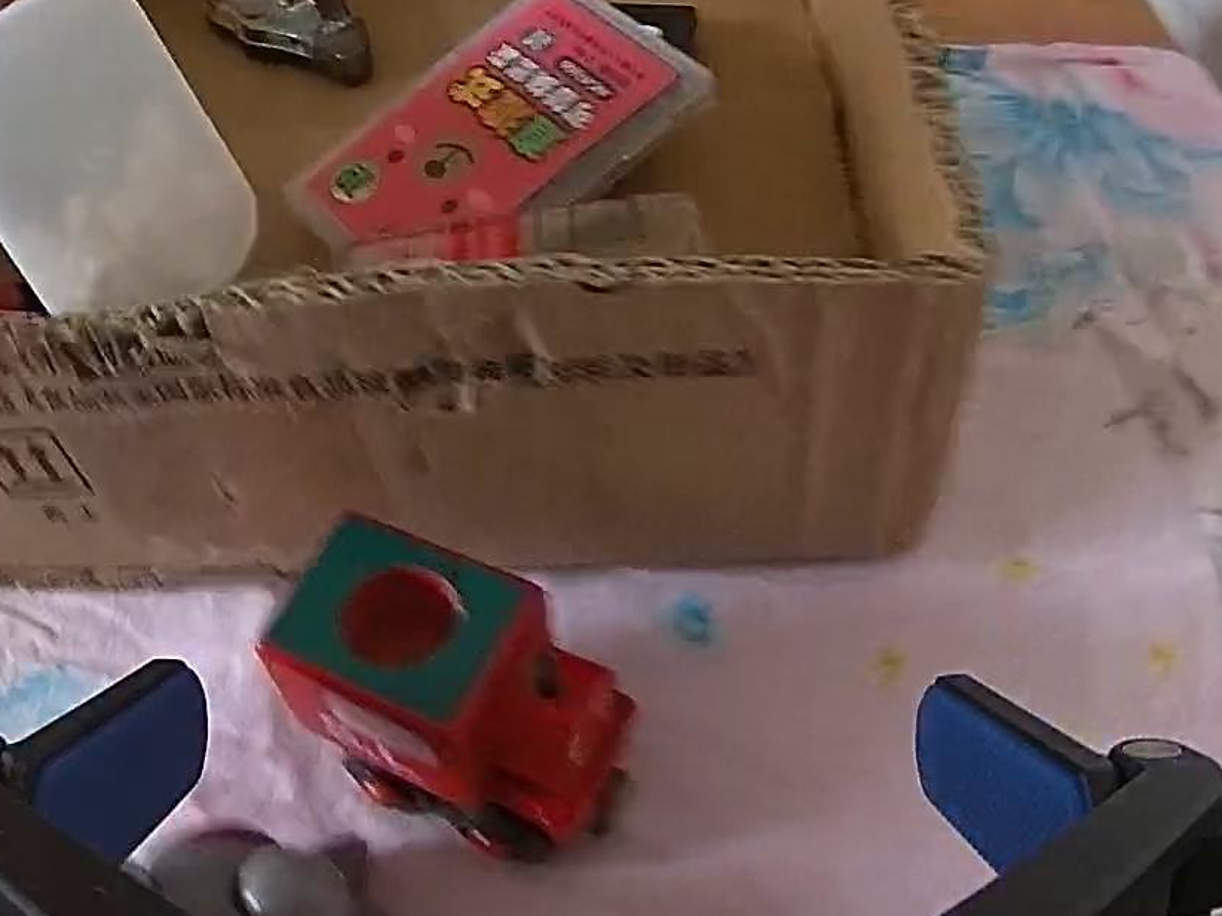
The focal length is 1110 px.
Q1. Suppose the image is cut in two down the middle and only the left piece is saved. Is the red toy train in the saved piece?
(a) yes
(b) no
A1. (a) yes

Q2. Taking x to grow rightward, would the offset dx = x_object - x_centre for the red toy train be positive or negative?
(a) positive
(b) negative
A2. (b) negative

